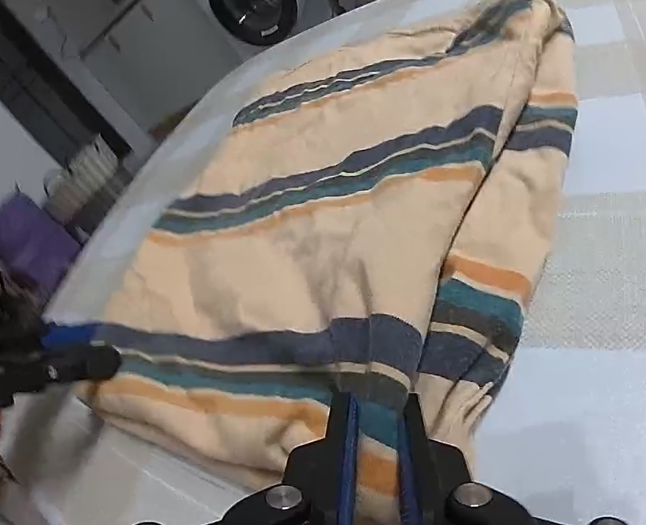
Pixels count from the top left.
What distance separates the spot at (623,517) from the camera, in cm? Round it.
8
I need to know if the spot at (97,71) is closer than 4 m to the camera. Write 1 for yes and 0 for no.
1
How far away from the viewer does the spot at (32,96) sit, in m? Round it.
2.47
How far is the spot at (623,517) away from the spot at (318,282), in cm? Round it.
14
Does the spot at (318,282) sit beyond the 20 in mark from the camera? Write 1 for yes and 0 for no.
0
